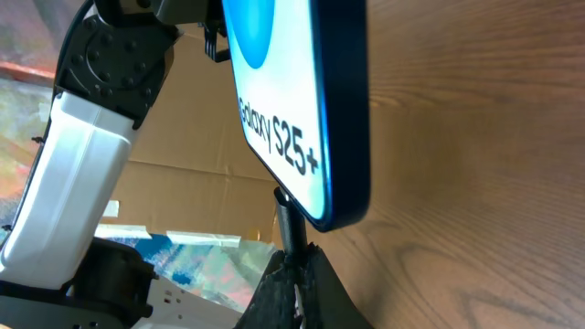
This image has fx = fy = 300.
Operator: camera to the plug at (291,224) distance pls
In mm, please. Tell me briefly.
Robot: The plug at (291,224) sits 81 millimeters from the camera.
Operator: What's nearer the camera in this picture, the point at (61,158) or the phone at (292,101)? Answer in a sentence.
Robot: Checking the point at (61,158) against the phone at (292,101), the one with less depth is the phone at (292,101).
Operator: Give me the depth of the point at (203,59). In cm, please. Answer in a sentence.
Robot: From the viewpoint of this photo, the point at (203,59) is 84.3 centimeters away.
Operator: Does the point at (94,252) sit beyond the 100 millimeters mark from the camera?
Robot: Yes.
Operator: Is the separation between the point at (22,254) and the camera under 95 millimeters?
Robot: No.
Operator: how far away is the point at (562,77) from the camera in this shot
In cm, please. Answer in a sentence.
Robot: From the viewpoint of this photo, the point at (562,77) is 26.4 centimeters away.
